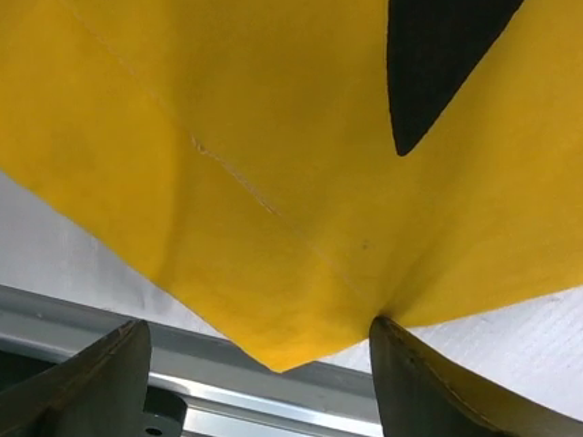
The distance between the lens and the point at column 386, row 81 is 9.3 cm.
Between the point at column 442, row 274 and the point at column 563, row 112, the more distant from the lens is the point at column 442, row 274.
The point at column 198, row 289 lies at a distance from the point at column 305, row 93 of about 6.5 cm.
The straight-line distance between the point at column 386, row 81 and the point at column 512, row 230 is 4.5 cm.
The point at column 512, row 230 appears at a camera distance of 11.4 cm.
